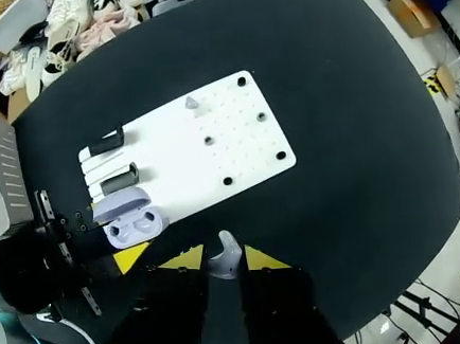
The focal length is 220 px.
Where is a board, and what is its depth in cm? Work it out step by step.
Location: (231, 147)
Edge pixels: (160, 107), (207, 207)
Apparent size = sqrt((207 - 160)^2 + (207 - 107)^2) = 110 px
True size: about 15.8 cm
Depth = focal length * true size / apparent size = 220 * 15.8 / 110 = 31.6 cm
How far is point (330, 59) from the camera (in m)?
0.329
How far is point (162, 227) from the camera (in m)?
0.155
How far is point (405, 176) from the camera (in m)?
0.308
